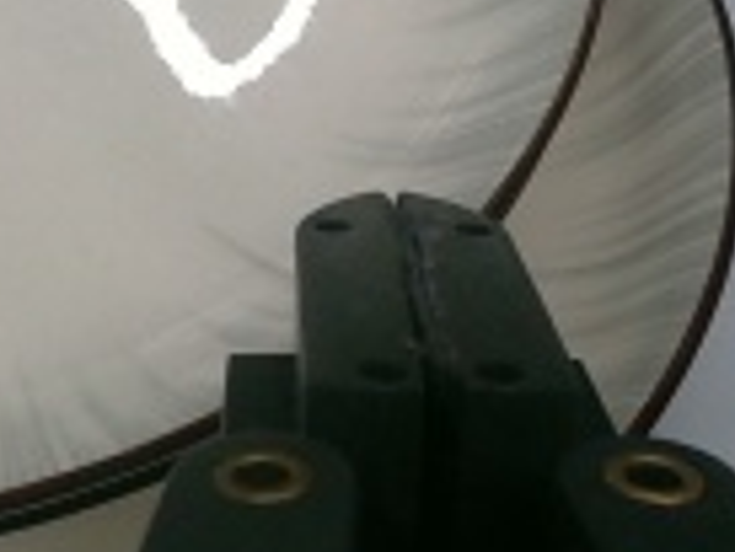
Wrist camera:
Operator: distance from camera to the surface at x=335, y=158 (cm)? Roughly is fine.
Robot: Roughly 16 centimeters from the viewpoint.
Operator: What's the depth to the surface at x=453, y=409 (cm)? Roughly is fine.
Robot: Estimated at 8 centimeters.
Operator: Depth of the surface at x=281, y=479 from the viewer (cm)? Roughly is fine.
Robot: 7 centimeters, roughly.
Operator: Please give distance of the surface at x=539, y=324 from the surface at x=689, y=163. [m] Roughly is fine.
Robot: roughly 0.07 meters
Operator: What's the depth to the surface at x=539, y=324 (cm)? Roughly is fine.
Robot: Around 9 centimeters.
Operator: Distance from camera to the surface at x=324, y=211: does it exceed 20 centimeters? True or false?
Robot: false
